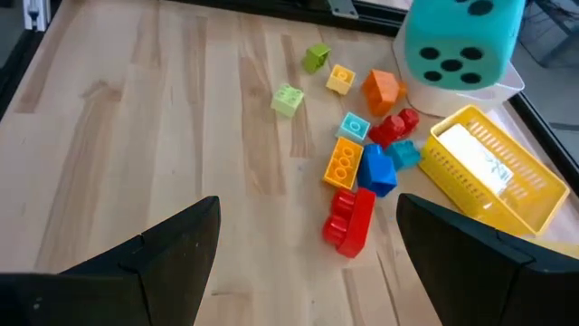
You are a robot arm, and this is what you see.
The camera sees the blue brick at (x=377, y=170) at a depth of 322 millimeters.
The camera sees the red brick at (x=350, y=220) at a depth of 288 millimeters.
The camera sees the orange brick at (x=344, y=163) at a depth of 334 millimeters.
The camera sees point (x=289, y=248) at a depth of 282 millimeters.
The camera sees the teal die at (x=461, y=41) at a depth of 231 millimeters.
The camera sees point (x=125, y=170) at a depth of 283 millimeters.
